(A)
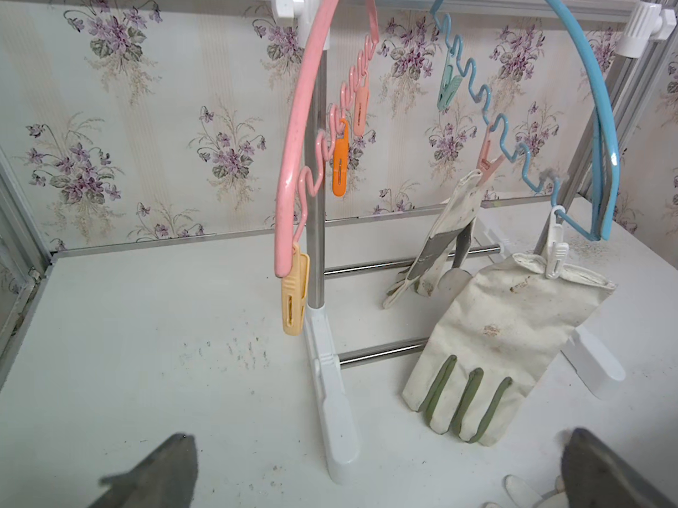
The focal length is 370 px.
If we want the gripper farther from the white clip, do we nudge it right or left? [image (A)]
left
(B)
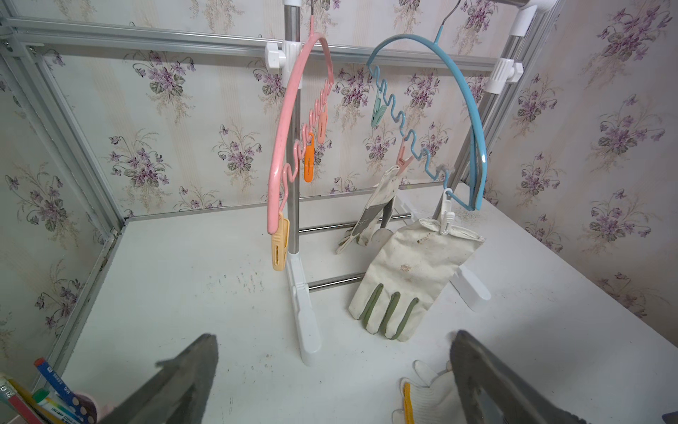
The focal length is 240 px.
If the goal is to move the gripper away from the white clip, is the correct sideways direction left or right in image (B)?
left
